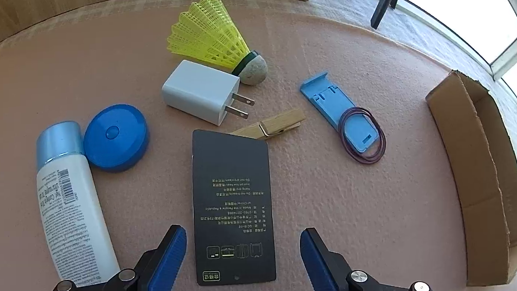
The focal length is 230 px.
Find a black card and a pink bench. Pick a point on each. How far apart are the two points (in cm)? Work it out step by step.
Black card: pixel (233, 210), depth ≈ 13.8 cm
Pink bench: pixel (317, 198), depth ≈ 15.4 cm
Offset in the image plane ≈ 5.8 cm
Depth offset = 15.4 - 13.8 = 1.6 cm
Straight-line distance = sqrt(offset in the image plane^2 + depth offset^2) = sqrt(5.8^2 + 1.6^2) = 6.0 cm
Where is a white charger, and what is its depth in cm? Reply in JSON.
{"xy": [201, 97], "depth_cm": 14.4}
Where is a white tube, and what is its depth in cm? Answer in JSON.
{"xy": [71, 210], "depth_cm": 10.3}
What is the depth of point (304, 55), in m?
0.203
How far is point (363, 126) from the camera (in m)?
0.177
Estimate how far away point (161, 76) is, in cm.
17.3
